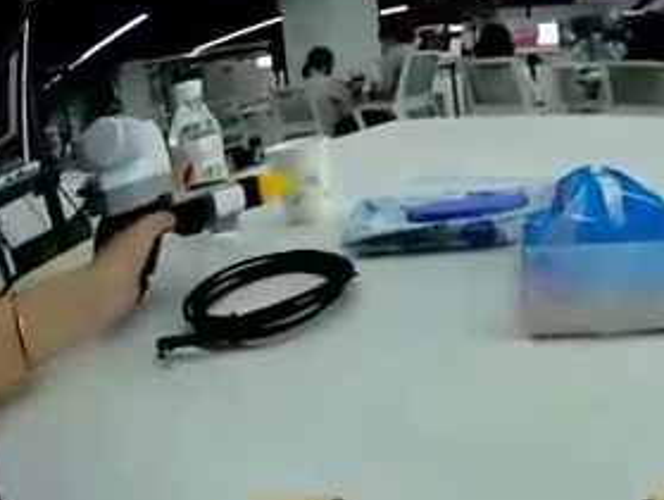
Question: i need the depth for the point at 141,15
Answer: ~534.7 centimetres.

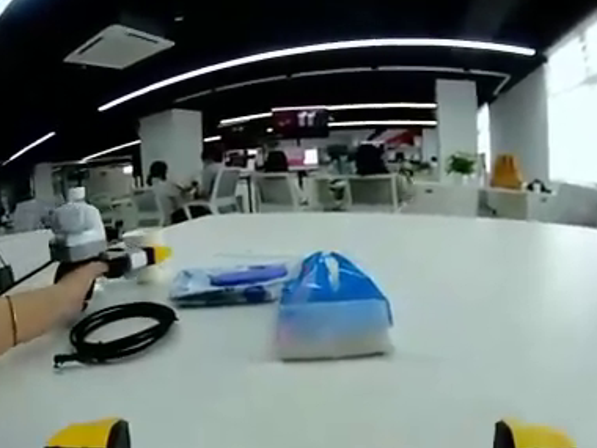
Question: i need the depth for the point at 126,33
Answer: ~299.9 centimetres.

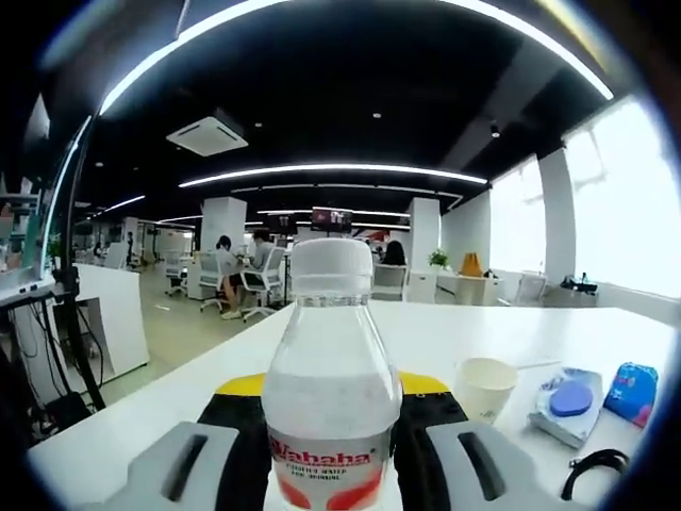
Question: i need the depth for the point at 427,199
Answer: ~519.8 centimetres.

